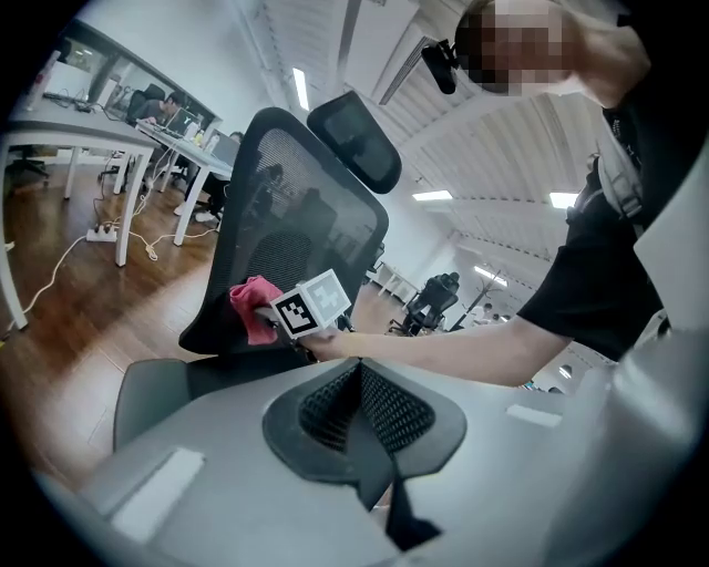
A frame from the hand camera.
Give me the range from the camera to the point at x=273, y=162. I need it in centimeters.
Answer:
25.4 cm
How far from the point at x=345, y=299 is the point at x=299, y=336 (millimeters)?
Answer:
84 mm
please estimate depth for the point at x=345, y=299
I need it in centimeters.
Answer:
24.6 cm
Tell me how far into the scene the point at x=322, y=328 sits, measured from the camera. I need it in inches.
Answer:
8.2 in
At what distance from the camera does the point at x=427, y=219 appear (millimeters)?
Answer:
3915 mm
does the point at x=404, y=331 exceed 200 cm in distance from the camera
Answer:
yes
